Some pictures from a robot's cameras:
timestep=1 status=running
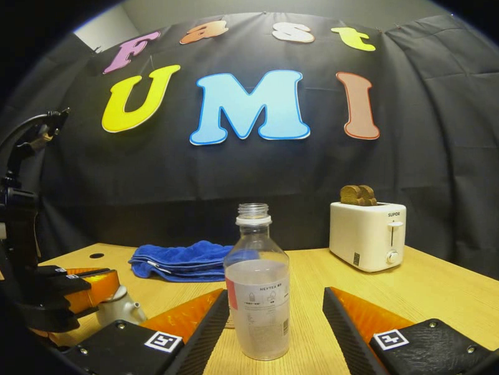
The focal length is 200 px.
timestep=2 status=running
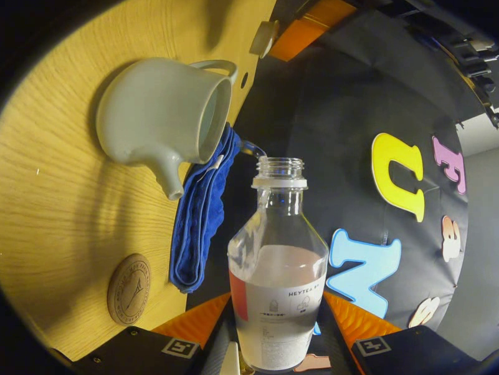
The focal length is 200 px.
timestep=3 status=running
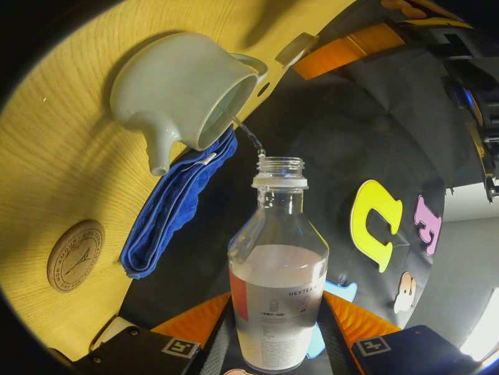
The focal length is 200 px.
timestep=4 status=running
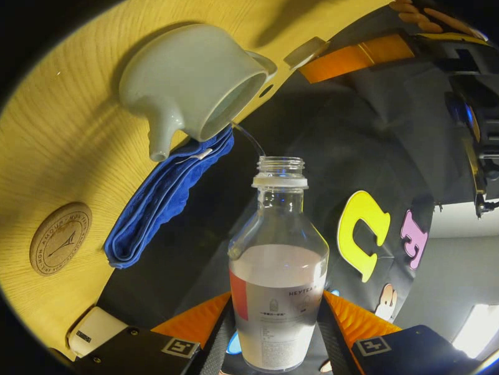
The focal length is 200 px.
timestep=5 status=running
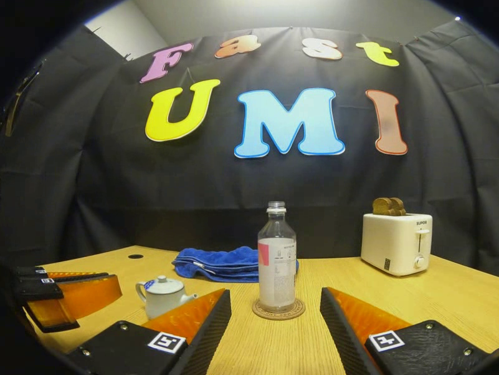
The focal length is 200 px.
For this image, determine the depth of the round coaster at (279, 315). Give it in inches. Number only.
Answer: 9.4
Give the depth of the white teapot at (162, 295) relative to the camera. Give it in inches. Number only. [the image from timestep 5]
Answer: 7.7
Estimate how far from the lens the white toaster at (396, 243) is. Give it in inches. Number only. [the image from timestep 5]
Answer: 12.9
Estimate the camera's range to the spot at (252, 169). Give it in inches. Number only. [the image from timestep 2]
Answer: 21.5
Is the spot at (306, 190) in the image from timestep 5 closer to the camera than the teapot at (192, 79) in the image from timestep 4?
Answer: No
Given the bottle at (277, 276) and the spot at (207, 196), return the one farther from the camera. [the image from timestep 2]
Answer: spot at (207, 196)
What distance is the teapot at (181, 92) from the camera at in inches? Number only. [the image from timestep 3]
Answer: 2.9
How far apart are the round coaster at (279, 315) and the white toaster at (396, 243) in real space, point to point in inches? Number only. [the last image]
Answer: 12.0
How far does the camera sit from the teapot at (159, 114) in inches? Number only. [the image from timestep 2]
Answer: 3.0
